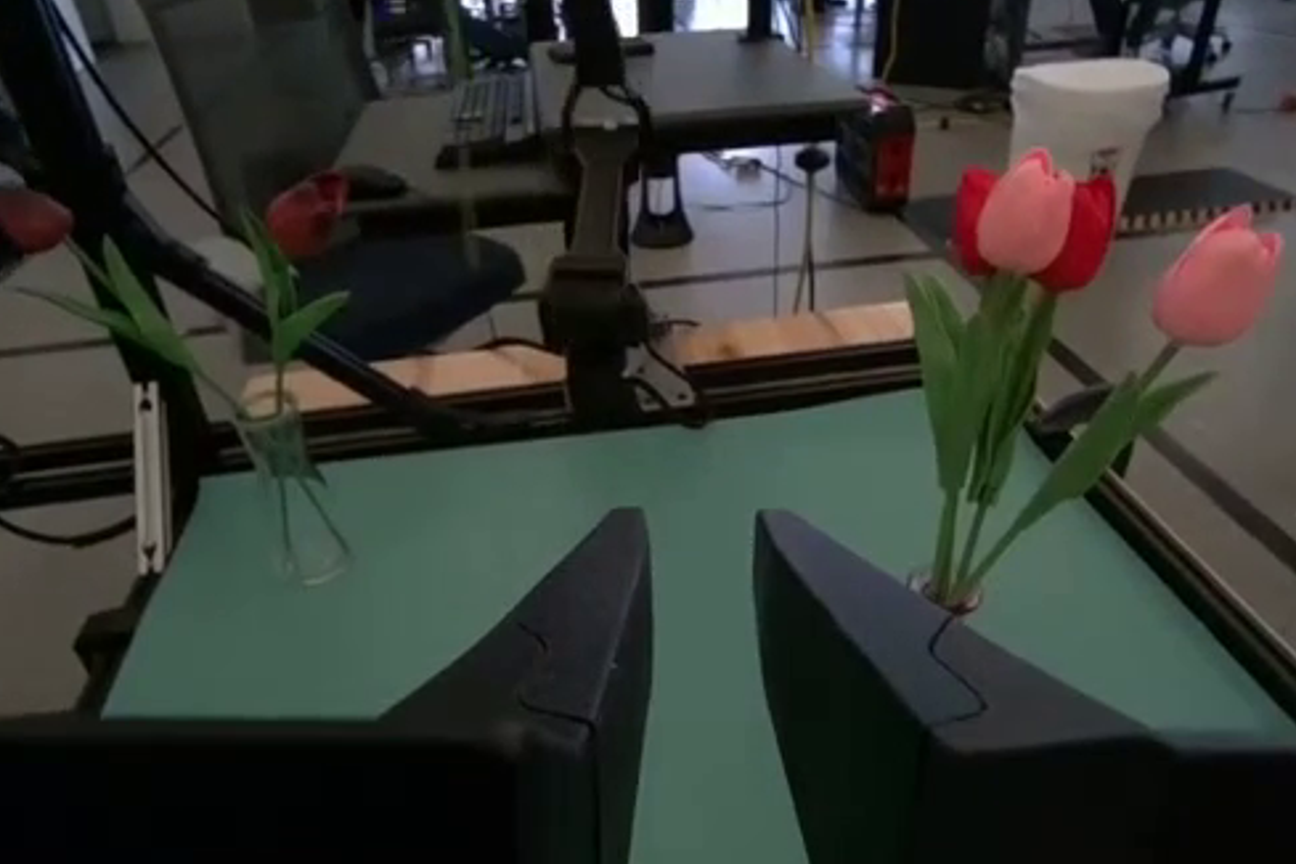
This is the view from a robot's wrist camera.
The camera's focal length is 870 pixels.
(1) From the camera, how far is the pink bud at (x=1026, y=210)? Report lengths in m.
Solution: 0.326 m
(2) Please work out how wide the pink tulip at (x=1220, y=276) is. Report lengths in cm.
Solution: 3.1 cm
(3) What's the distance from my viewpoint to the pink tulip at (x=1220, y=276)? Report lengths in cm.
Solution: 29.2 cm
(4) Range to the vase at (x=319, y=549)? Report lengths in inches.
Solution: 26.1 in
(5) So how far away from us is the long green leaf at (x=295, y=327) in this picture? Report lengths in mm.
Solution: 512 mm
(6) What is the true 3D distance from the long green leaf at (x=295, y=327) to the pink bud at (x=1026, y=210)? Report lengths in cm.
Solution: 39.5 cm
